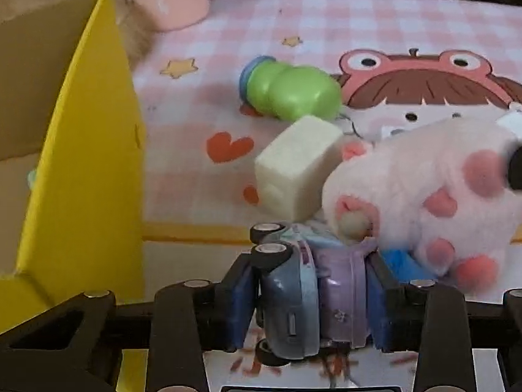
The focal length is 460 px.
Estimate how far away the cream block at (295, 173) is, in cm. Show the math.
Actual size ≈ 6.4 cm
Edge pixels: (267, 211), (334, 124)
Size in pixels = √((334 - 267)² + (211 - 124)²) = 110 px
Depth = focal length · actual size / size in pixels = 460 · 6.4 / 110 = 26.8 cm
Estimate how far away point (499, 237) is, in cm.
21.4
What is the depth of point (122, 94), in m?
0.261
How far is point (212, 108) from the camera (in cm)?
35.2
